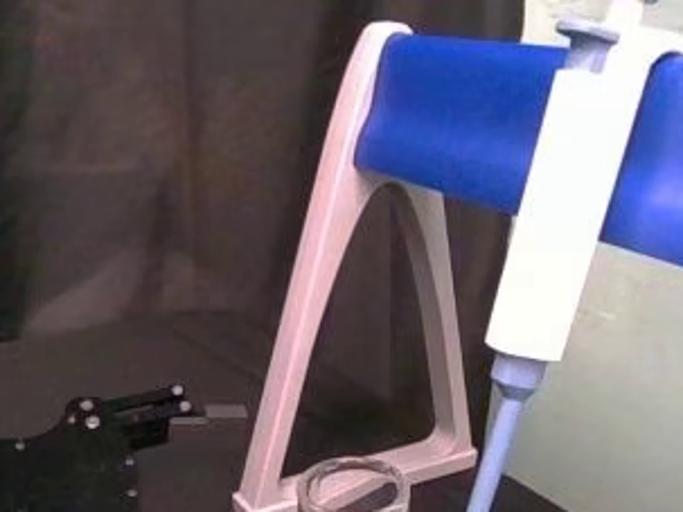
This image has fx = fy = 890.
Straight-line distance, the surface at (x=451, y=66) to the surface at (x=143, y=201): 44 centimetres.
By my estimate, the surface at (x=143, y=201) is 79 centimetres from the camera.
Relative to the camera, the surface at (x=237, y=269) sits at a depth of 85 centimetres.
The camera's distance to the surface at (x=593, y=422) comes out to 88 centimetres.
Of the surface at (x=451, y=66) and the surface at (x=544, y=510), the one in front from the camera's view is the surface at (x=451, y=66).
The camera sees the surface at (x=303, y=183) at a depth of 84 centimetres.
